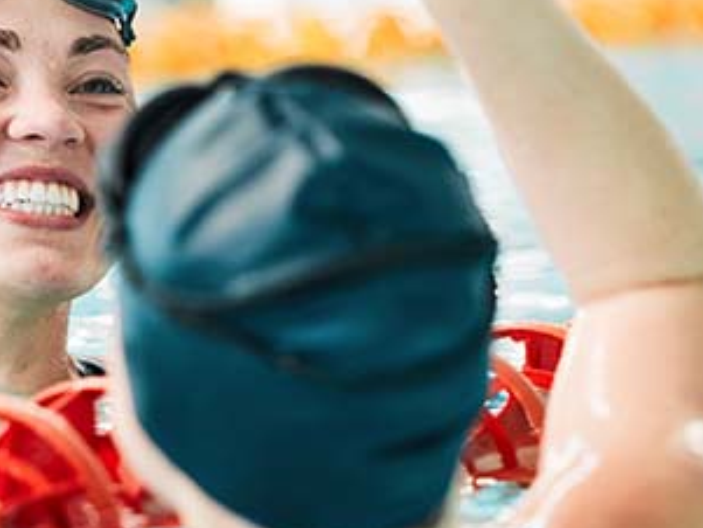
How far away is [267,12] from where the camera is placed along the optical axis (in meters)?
12.0

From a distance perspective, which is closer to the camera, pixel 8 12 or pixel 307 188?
pixel 307 188

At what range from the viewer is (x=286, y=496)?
6.57 ft

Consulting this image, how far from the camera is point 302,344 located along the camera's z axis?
1.96 m

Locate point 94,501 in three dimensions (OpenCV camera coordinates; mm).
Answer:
(-272, 251, 2975)

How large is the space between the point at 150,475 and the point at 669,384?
1.64ft

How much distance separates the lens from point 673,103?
30.0 ft

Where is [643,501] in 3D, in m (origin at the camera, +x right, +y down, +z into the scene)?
(0.24, 0.20, 2.35)

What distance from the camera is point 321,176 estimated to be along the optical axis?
196 centimetres

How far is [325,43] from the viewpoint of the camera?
9.78 metres

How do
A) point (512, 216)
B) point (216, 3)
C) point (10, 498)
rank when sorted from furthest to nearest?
point (216, 3) → point (512, 216) → point (10, 498)

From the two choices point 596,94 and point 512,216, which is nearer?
point 596,94

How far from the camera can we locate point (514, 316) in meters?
5.44

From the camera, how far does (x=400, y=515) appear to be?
6.72ft

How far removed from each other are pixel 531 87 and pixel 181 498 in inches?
17.7

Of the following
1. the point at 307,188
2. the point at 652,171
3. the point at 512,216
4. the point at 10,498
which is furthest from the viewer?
the point at 512,216

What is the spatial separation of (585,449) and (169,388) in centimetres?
51

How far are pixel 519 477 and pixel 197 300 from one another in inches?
59.0

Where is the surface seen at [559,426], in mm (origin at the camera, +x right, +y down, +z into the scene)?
(179, 140, 2448)

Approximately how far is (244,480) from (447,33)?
0.44 metres

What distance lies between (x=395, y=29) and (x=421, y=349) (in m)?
8.21

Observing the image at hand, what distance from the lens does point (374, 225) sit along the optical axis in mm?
1972

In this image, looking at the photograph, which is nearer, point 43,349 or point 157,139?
point 157,139
